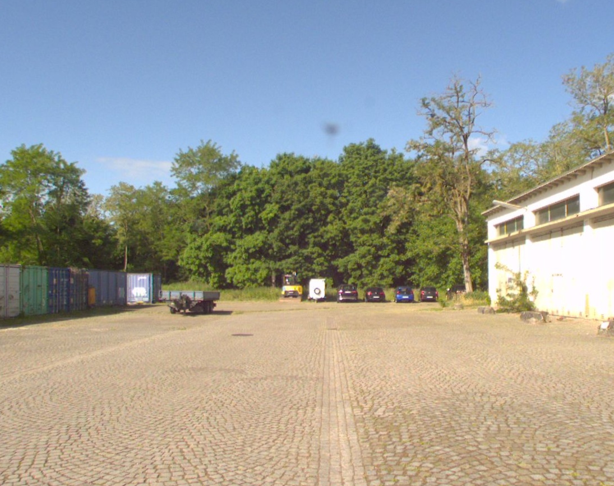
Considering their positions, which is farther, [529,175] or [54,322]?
[529,175]

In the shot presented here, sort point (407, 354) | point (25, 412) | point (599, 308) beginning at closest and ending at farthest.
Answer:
1. point (25, 412)
2. point (407, 354)
3. point (599, 308)

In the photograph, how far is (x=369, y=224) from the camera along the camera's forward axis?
60.8 metres

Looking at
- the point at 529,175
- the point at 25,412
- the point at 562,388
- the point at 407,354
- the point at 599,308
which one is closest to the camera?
the point at 25,412

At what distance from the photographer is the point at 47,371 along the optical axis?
10329 mm

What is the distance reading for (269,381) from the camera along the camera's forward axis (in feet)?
28.7

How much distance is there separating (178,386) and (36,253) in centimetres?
5608

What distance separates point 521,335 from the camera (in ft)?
49.2

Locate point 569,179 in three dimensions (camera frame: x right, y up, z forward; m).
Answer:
(10.33, 2.42, 21.40)

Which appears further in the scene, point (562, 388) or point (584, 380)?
point (584, 380)

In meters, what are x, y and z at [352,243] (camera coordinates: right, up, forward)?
(5.65, -0.14, 66.44)

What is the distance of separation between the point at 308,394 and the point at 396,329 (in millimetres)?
11973

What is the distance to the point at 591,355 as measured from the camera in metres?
10.6

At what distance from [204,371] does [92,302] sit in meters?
26.6

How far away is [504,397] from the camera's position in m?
7.07

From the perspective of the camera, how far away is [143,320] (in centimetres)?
2697

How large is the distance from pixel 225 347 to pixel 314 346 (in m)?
2.33

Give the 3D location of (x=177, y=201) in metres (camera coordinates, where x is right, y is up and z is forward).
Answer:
(-16.06, 4.94, 68.60)

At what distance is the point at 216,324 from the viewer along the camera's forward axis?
2495cm

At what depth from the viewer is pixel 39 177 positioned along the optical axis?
54.1 m

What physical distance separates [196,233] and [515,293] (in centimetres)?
4787

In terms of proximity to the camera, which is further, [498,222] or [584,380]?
[498,222]

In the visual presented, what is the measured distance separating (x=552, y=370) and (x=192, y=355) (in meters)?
7.58
